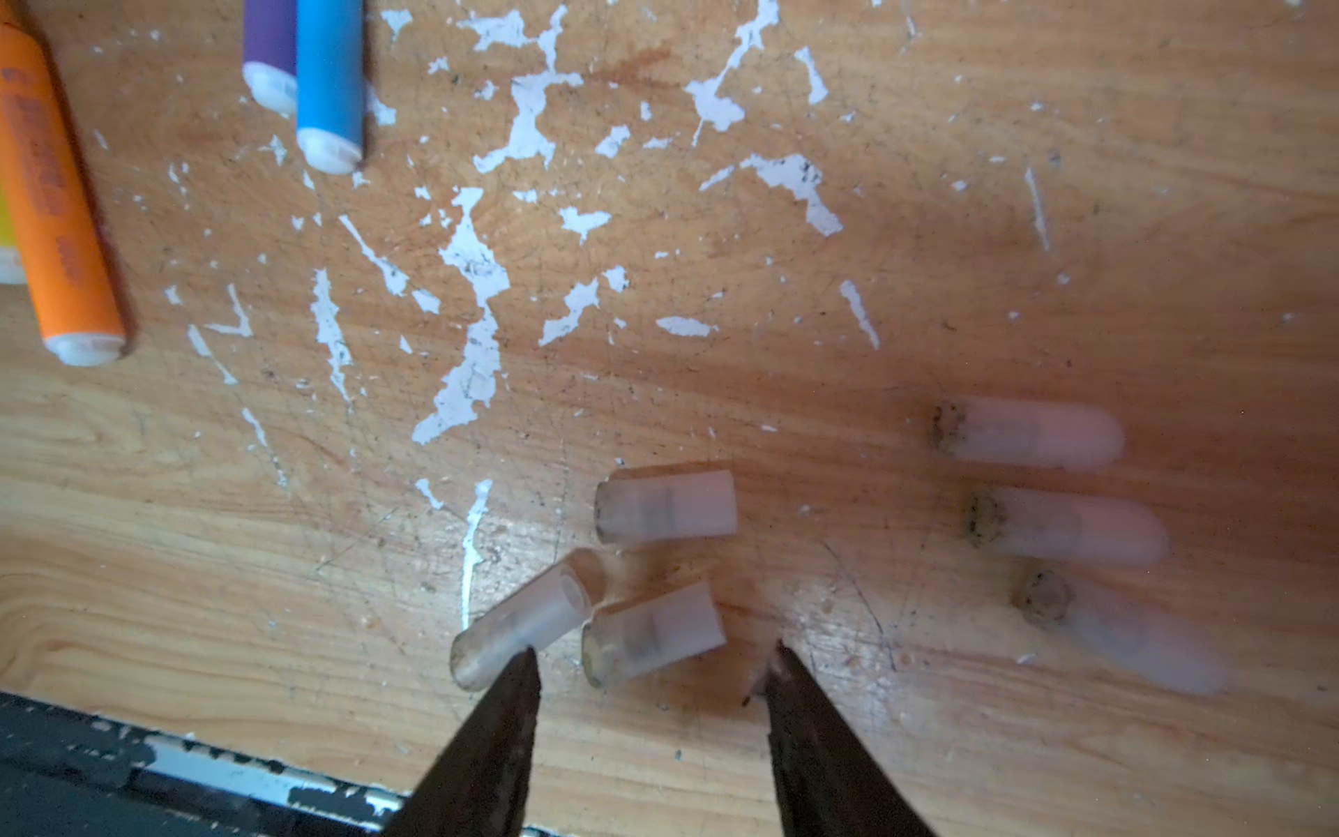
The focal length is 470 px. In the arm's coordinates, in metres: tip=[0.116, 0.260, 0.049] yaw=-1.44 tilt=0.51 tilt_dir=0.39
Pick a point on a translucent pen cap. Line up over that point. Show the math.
Translucent pen cap: pixel (662, 632)
Going straight down, the gripper lands at: (665, 612)
Gap right in the image ≈ -0.001 m
Gap up in the image ≈ -0.004 m
Image right, in the arm's axes = (cos(yaw), sin(yaw)) = (cos(-1.44), sin(-1.44)) = (0.130, -0.991)
Image up, in the arm's axes = (-sin(yaw), cos(yaw)) = (0.991, 0.130)
Move = gap right × image right + gap up × image up = -0.001 × (0.130, -0.991) + (-0.004) × (0.991, 0.130) = (-0.004, 0.000) m
New position = tip + move = (0.116, 0.260) + (-0.004, 0.000) = (0.112, 0.260) m
Length of the move = √((-0.004)² + 0.000²) = 0.004 m
Lined up before moving (within 0.02 m)? 0.004 < 0.02, so yes
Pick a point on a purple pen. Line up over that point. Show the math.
Purple pen: pixel (272, 68)
Going straight down, the gripper lands at: (665, 612)
Gap right in the image ≈ -0.107 m
Gap up in the image ≈ 0.139 m
Image right, in the arm's axes = (cos(yaw), sin(yaw)) = (cos(-1.44), sin(-1.44)) = (0.130, -0.991)
Image up, in the arm's axes = (-sin(yaw), cos(yaw)) = (0.991, 0.130)
Move = gap right × image right + gap up × image up = -0.107 × (0.130, -0.991) + 0.139 × (0.991, 0.130) = (0.124, 0.124) m
New position = tip + move = (0.116, 0.260) + (0.124, 0.124) = (0.240, 0.384) m
Length of the move = √(0.124² + 0.124²) = 0.175 m
Lined up before moving (within 0.02 m)? 0.175 ≥ 0.02, so no
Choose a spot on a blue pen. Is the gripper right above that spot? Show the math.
Blue pen: pixel (341, 146)
Going straight down, the gripper lands at: (665, 612)
Gap right in the image ≈ -0.089 m
Gap up in the image ≈ 0.120 m
Image right, in the arm's axes = (cos(yaw), sin(yaw)) = (cos(-1.44), sin(-1.44)) = (0.130, -0.991)
Image up, in the arm's axes = (-sin(yaw), cos(yaw)) = (0.991, 0.130)
Move = gap right × image right + gap up × image up = -0.089 × (0.130, -0.991) + 0.120 × (0.991, 0.130) = (0.107, 0.104) m
New position = tip + move = (0.116, 0.260) + (0.107, 0.104) = (0.223, 0.364) m
Length of the move = √(0.107² + 0.104²) = 0.149 m
Lined up (within 0.02 m)? 0.149 ≥ 0.02, so no
